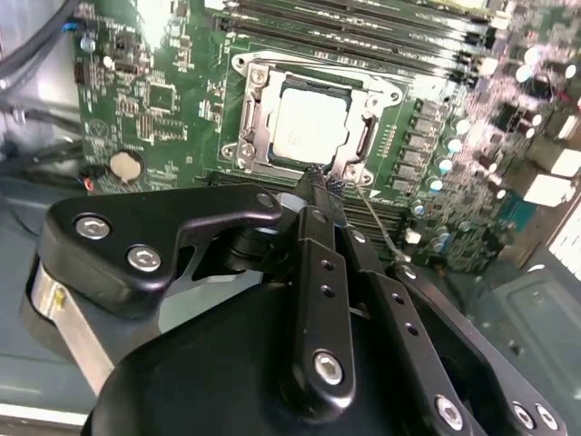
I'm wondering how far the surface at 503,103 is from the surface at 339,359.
216 mm

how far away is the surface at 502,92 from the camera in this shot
214 mm

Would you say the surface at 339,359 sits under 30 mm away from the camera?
no

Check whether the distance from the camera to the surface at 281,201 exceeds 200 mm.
no

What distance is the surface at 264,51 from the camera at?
204 mm

